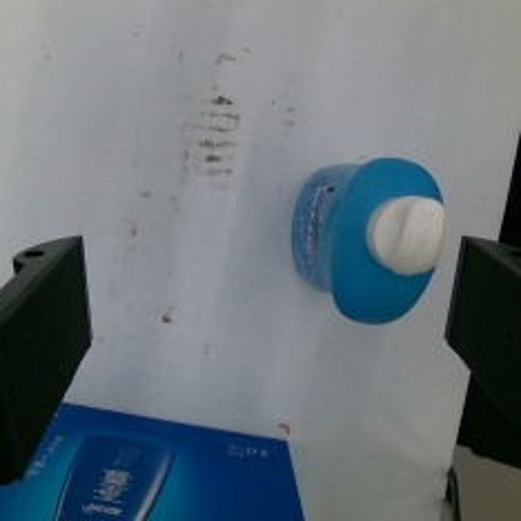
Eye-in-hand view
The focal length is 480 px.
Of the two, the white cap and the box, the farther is the box.
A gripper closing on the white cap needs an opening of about 29 millimeters.
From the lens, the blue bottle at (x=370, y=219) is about 213 millimeters away.
